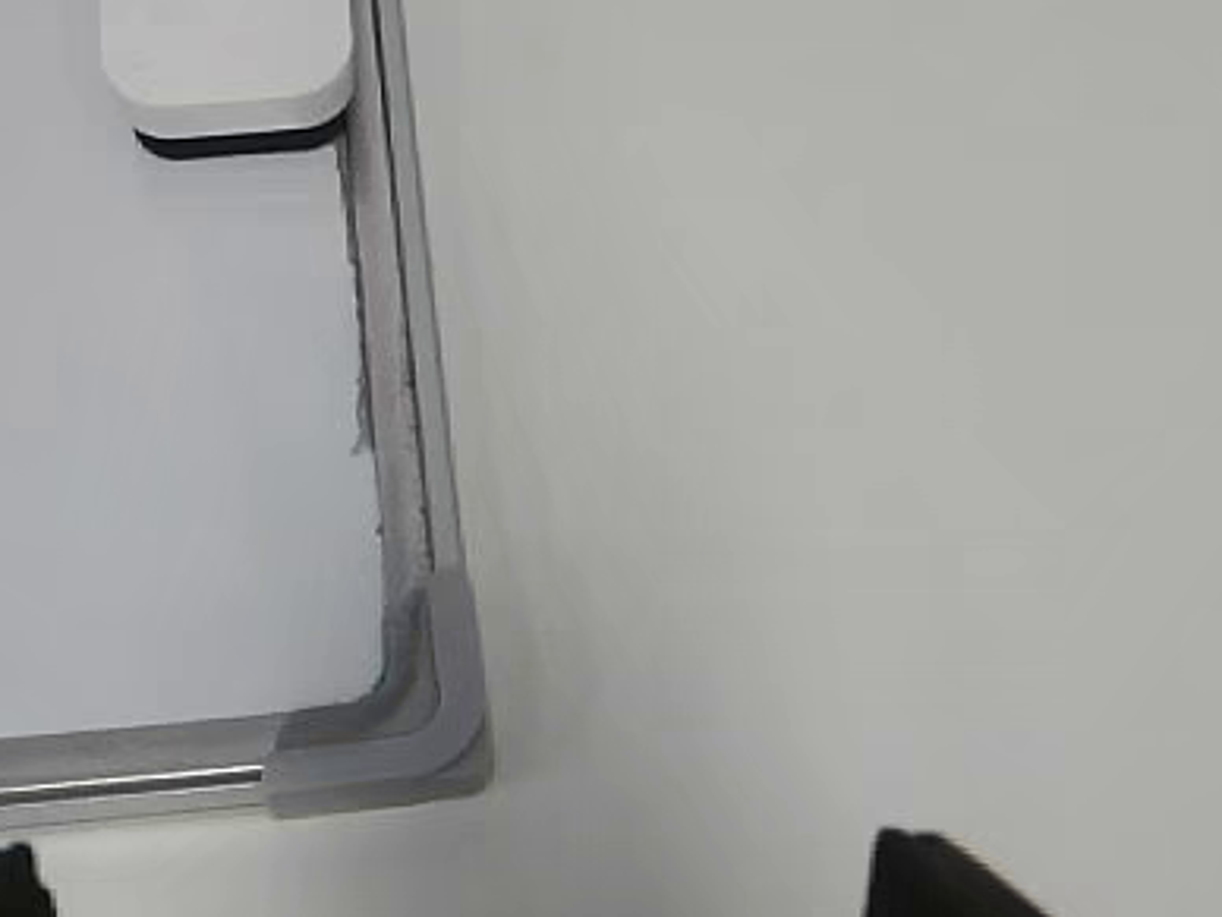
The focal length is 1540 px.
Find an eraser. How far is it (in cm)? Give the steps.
Location: (228, 20)
Opposite edges: (102, 40), (351, 40)
Apparent size = 351 − 102 = 249 px
True size ≈ 6.0 cm
Depth = focal length × true size ÷ apparent size = 1540 × 6.0 ÷ 249 = 37.1 cm
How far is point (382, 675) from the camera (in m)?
0.324
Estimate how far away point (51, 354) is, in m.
0.363
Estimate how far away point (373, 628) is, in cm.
33.0
